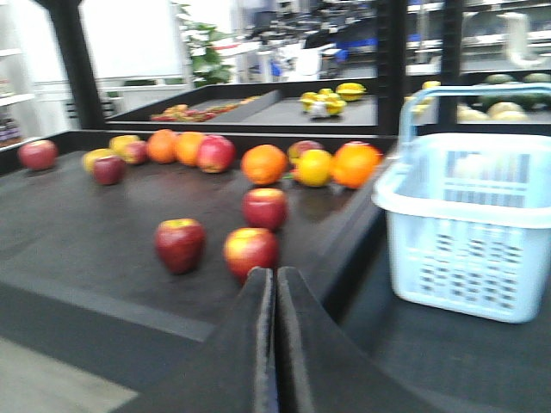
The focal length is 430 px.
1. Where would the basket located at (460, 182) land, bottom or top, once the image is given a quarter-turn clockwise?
Bottom.
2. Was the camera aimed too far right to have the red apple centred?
Yes.
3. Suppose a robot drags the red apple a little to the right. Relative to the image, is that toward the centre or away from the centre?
Toward the centre.
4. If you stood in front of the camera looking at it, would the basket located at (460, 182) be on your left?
Yes.
